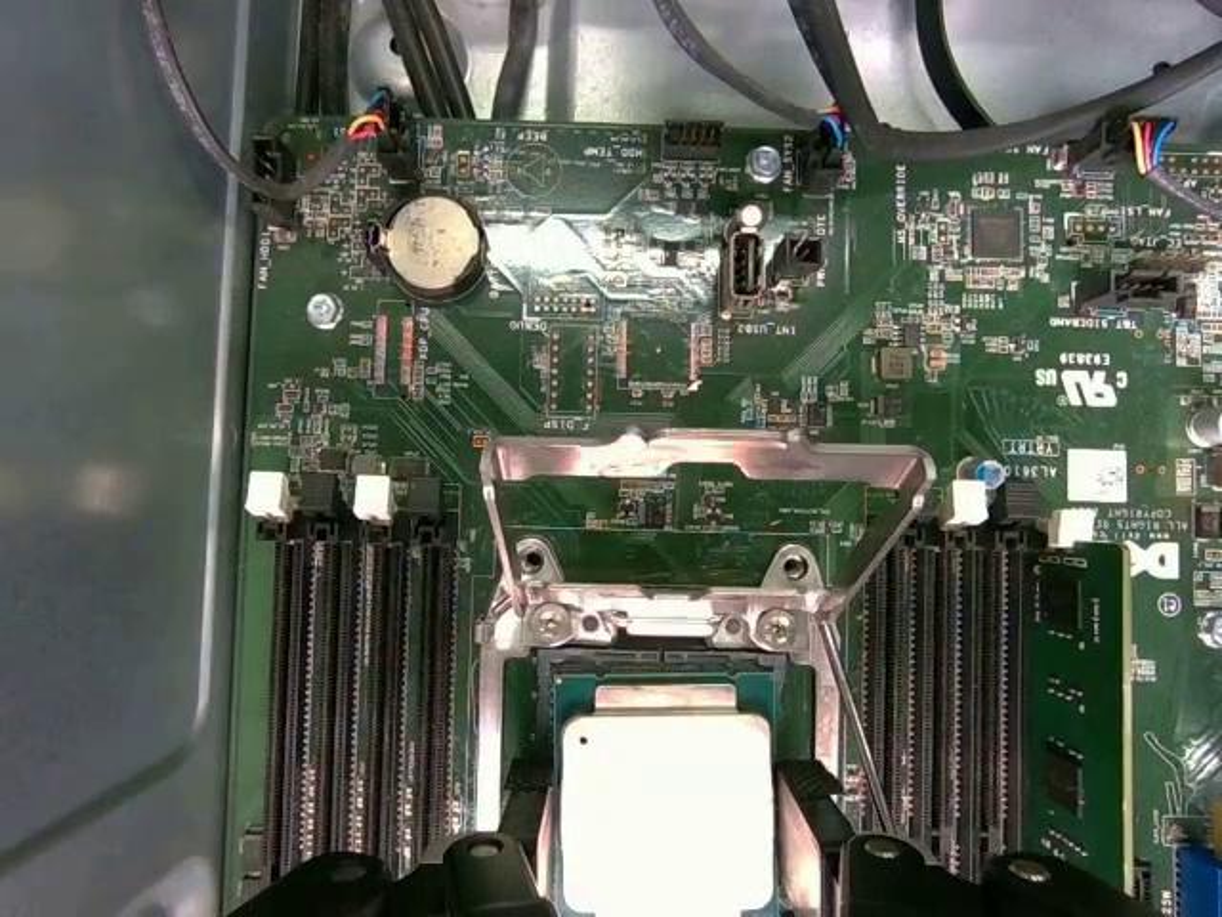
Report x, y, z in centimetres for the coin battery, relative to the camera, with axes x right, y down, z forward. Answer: -3.9, -4.6, 15.8
